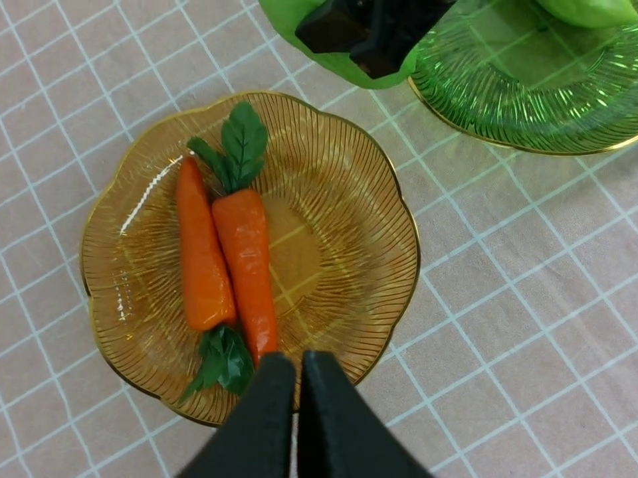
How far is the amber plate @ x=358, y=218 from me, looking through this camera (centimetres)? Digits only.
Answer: 46.3
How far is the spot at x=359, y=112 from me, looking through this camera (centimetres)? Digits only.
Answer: 49.3
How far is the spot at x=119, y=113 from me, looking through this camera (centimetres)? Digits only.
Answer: 51.9
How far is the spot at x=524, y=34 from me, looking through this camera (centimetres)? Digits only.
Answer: 49.6
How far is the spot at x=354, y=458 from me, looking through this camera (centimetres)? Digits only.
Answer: 7.8
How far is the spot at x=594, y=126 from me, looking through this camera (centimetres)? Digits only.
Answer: 45.3
